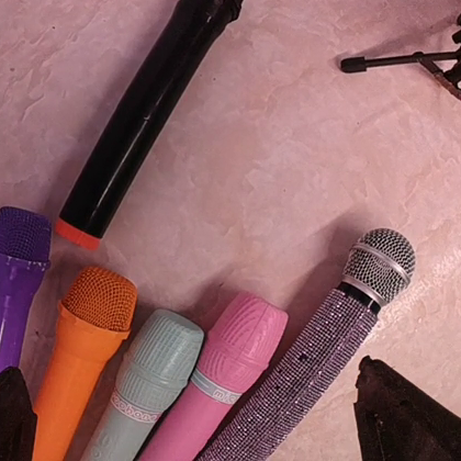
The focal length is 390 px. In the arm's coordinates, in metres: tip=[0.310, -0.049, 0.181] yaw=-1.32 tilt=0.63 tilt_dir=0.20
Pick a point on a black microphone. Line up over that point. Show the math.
Black microphone: pixel (149, 99)
Spot straight below the gripper: (185, 320)
Gap right in the image: about -0.021 m
Gap up in the image: about 0.144 m
Image right, in the arm's axes = (cos(yaw), sin(yaw)) = (cos(-1.32), sin(-1.32)) = (0.248, -0.969)
Image up, in the arm's axes = (-sin(yaw), cos(yaw)) = (0.969, 0.248)
Move = gap right * image right + gap up * image up = -0.021 * (0.248, -0.969) + 0.144 * (0.969, 0.248) = (0.134, 0.056) m
New position = tip + move = (0.310, -0.049) + (0.134, 0.056) = (0.444, 0.007) m
Distance to move = sqrt(0.134^2 + 0.056^2) = 0.145 m
Already lined up (within 0.02 m)? 0.145 >= 0.02, so no
